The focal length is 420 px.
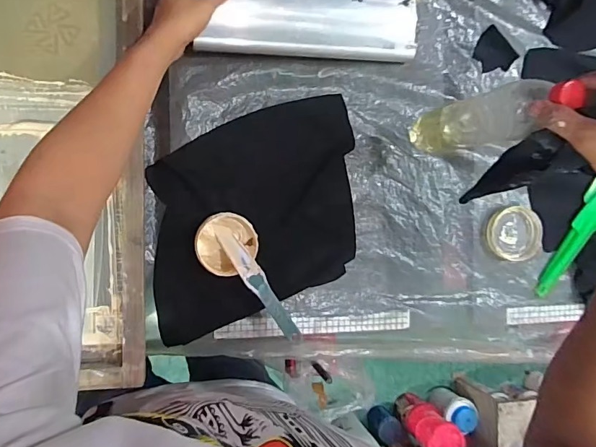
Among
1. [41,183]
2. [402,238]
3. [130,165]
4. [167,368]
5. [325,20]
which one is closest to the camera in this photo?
[41,183]

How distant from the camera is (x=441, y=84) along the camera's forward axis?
72.4cm

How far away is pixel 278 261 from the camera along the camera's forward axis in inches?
25.94

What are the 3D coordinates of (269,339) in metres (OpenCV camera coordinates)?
(-0.049, 0.186, 0.671)

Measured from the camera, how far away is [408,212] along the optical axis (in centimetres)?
71.9

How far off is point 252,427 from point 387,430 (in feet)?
4.600

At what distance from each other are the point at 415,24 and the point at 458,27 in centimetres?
9.3

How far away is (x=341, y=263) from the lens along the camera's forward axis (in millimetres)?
685

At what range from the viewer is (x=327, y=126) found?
673 millimetres

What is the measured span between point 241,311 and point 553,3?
2.417 feet

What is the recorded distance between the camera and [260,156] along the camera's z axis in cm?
65.3

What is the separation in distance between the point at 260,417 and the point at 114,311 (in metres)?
0.306

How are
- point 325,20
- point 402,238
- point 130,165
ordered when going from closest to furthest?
point 130,165 → point 325,20 → point 402,238

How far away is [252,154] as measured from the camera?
2.128 ft

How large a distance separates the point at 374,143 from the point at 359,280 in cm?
22.5

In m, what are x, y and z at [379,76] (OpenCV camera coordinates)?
(0.125, -0.235, 0.682)

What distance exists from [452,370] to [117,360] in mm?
1525

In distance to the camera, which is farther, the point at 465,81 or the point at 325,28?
the point at 465,81

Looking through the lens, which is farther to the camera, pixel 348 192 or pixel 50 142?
pixel 348 192

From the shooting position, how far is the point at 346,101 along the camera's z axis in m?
0.681

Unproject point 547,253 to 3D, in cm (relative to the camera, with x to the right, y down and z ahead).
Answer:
(43.0, 5.1, 79.7)

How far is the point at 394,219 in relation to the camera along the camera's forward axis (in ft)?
2.340

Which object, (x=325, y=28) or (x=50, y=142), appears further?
(x=325, y=28)
